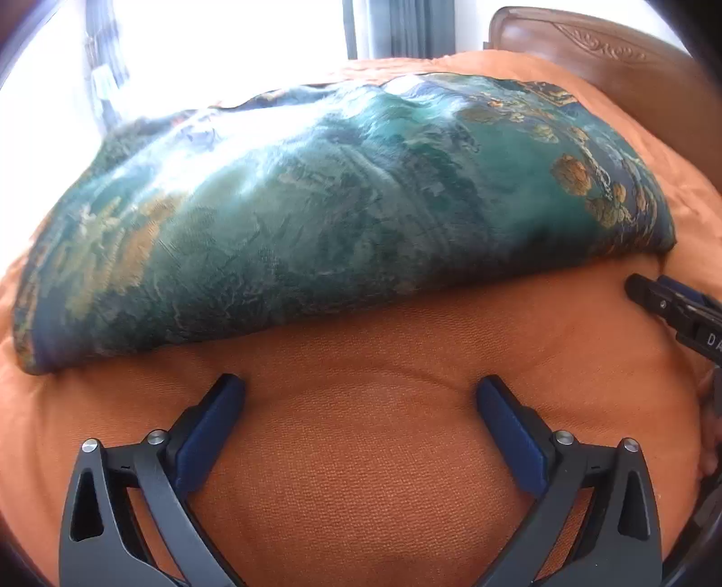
is point (x=463, y=497) closer than 15 centimeters to the camera
Answer in JSON. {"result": true}
For this image, determine the depth of point (x=278, y=367). Report lengths in centimetres. Answer in JSON. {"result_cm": 10.2}
What's the camera depth reading for point (x=412, y=230)? Report lengths in centimetres. Answer in JSON. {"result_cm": 8.3}
Tell me the distance from the viewpoint to point (x=414, y=425). Report lengths in centimetres. Answer in JSON. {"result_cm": 8.8}
How far into the scene is point (x=235, y=492), counting from the camera? Report lengths in centimetres. Answer in JSON. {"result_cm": 6.9}
what is distance of point (x=365, y=385) to the camera
Report lengths in centimetres. Answer in JSON. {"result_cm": 9.6}
